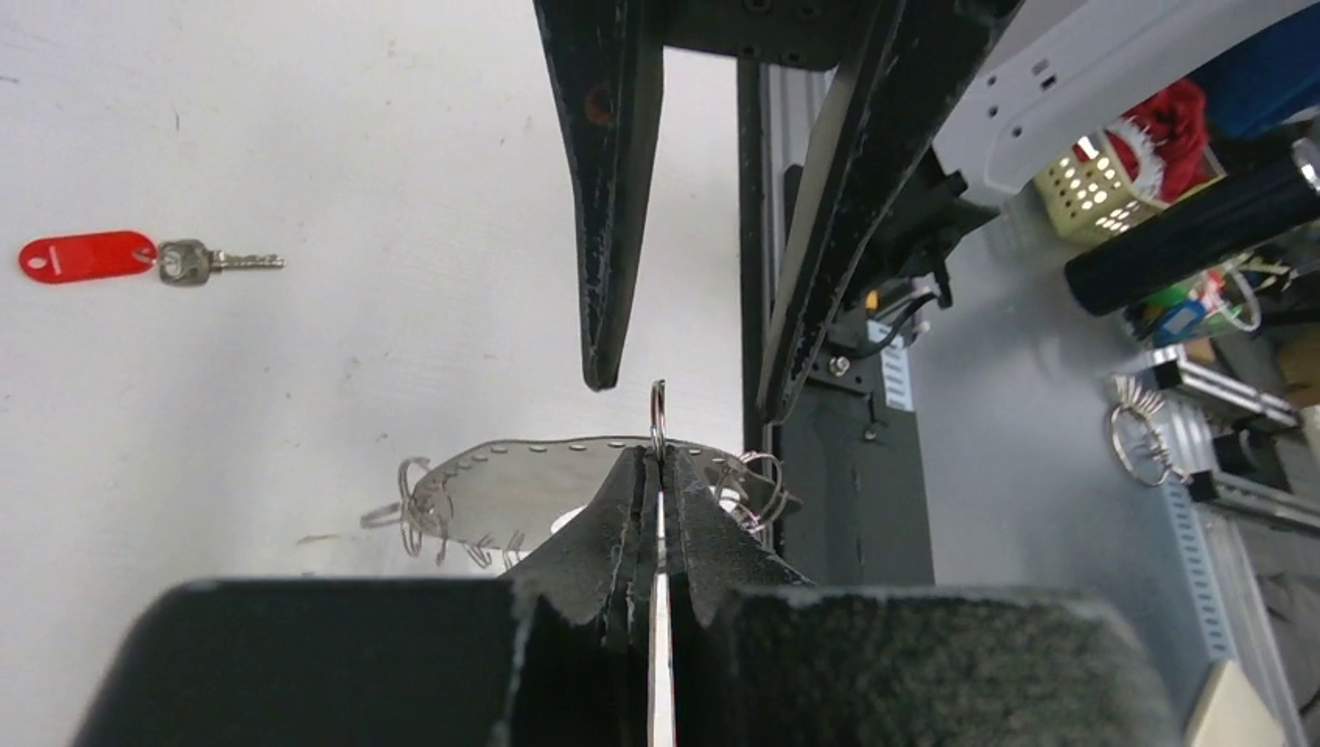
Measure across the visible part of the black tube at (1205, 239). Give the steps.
Real size: about 6.5 cm
Edge pixels: (1185, 200), (1217, 262)
Apparent size = sqrt((1217 - 1185)^2 + (262 - 200)^2) = 70 px
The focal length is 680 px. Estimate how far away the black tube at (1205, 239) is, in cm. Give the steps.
Distance from the camera = focal length * real size / apparent size = 680 * 6.5 / 70 = 63.1 cm
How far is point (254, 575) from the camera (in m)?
0.291
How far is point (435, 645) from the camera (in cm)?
3.2
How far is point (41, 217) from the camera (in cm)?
30.4
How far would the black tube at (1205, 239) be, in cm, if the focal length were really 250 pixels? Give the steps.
Distance from the camera = focal length * real size / apparent size = 250 * 6.5 / 70 = 23.2 cm
